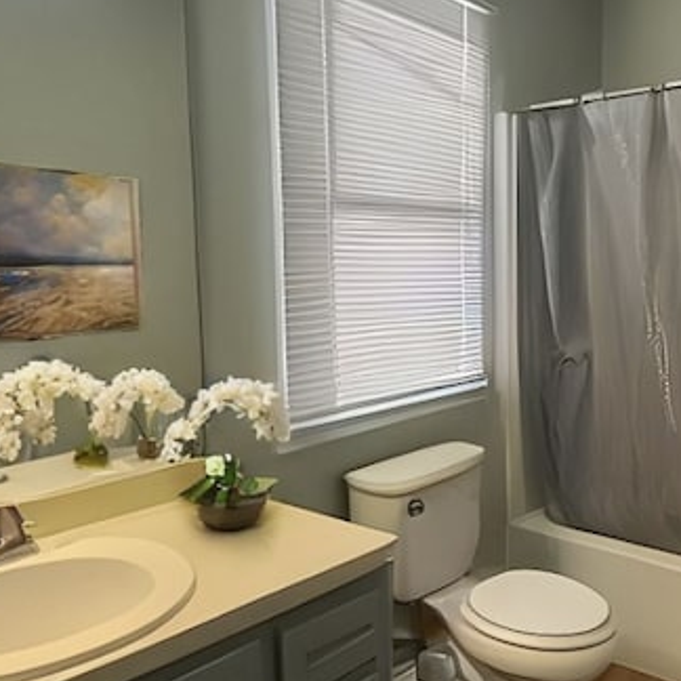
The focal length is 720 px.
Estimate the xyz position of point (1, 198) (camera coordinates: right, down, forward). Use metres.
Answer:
(-0.62, -0.26, 1.47)

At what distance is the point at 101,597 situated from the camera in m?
1.33

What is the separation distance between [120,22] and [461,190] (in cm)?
118

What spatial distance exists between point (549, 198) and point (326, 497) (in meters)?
1.29

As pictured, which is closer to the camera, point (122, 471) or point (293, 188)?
point (122, 471)

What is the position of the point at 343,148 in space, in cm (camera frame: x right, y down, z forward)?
(2, -53, 205)

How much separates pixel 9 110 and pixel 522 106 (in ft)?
5.51

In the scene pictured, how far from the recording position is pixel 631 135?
227cm

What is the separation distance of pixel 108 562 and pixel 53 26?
3.39 ft

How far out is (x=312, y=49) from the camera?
76.6 inches

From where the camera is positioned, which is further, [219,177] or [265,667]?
[219,177]

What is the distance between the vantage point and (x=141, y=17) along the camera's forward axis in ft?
5.35

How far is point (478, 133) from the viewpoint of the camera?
7.96ft

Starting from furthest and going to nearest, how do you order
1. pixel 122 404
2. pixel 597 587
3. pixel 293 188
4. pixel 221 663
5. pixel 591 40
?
pixel 591 40, pixel 597 587, pixel 293 188, pixel 122 404, pixel 221 663

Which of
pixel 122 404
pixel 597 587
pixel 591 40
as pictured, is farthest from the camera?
pixel 591 40

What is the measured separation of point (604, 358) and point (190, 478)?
1.45 m

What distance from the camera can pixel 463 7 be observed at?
7.59 ft

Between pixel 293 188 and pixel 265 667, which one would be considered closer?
pixel 265 667

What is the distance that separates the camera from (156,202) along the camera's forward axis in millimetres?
1672

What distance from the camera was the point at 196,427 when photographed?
1.59 meters

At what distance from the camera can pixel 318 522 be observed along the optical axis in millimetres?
1513

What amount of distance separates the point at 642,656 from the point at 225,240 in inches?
74.1

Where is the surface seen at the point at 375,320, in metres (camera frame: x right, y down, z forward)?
(0.11, -0.06, 2.17)
